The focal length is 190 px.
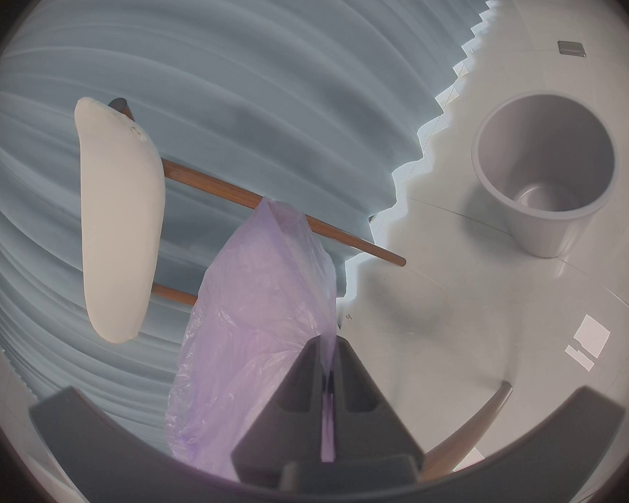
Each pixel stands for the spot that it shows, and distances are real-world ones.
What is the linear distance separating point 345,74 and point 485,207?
0.477 metres

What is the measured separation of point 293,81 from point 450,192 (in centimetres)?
51.8

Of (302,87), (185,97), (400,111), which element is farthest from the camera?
(400,111)

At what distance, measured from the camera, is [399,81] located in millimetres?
397

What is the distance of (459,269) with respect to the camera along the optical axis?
364mm

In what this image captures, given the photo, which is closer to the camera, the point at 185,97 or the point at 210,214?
the point at 185,97

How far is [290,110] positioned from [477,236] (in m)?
0.538

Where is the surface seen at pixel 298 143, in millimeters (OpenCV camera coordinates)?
(-38, -247, 384)

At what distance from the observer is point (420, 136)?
0.542 metres

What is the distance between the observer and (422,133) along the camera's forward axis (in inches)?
20.95

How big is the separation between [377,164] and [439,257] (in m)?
0.332

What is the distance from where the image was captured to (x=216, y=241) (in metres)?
0.440

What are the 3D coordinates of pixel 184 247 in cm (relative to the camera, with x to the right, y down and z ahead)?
(-32.5, -0.8, 41.0)

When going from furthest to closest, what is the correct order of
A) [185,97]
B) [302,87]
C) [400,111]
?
[400,111]
[302,87]
[185,97]

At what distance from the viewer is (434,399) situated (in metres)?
0.296

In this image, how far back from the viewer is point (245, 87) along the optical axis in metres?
0.305

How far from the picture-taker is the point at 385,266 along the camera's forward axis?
0.558 metres

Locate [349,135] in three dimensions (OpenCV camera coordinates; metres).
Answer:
(0.096, -0.328, 0.464)

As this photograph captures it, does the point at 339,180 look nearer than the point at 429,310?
No

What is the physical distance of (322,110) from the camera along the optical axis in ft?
1.356

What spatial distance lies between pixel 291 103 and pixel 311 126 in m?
0.080

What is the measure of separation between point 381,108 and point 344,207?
301 mm
